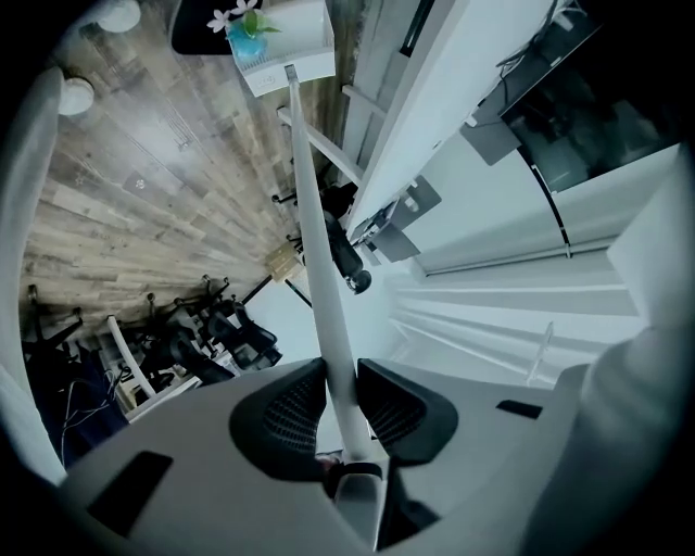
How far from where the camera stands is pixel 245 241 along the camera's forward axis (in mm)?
1558

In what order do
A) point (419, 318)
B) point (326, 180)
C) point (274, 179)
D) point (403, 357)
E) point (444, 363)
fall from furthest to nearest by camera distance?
point (403, 357)
point (444, 363)
point (419, 318)
point (326, 180)
point (274, 179)

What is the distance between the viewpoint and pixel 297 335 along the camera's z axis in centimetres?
291.0

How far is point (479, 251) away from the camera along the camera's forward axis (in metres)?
1.26

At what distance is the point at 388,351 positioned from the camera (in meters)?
3.10

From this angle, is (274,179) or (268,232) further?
(268,232)

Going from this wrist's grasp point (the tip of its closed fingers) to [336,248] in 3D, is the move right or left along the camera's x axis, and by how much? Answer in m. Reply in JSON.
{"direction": "left", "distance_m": 0.087}

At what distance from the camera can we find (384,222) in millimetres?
1275

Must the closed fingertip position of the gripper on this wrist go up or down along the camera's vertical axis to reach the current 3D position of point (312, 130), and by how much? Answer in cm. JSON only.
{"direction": "up", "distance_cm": 78.5}

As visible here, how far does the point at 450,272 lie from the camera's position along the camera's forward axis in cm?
179.8

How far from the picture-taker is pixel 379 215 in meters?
1.26

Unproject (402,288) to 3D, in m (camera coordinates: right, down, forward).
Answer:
(1.062, 0.189, 2.936)

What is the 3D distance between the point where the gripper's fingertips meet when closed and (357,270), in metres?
1.13

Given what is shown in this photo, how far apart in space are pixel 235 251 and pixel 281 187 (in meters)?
0.83

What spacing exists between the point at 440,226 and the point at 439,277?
29.84 inches

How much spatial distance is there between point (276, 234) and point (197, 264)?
3.300ft

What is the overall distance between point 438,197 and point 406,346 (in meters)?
2.78

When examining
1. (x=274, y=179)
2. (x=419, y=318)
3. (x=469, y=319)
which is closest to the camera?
(x=274, y=179)

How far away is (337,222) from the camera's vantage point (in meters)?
1.23

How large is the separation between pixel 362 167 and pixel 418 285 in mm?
1749

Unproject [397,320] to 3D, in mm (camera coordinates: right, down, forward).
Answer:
(801, 648, 2371)

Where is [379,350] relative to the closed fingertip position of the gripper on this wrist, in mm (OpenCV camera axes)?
(682, 1389, 2971)

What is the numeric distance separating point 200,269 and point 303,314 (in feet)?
6.40

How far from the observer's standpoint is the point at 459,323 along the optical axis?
1356mm

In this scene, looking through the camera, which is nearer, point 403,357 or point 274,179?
point 274,179

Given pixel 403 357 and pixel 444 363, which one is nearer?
pixel 444 363

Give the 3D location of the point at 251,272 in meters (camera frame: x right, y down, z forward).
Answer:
(-1.400, -0.092, 2.262)
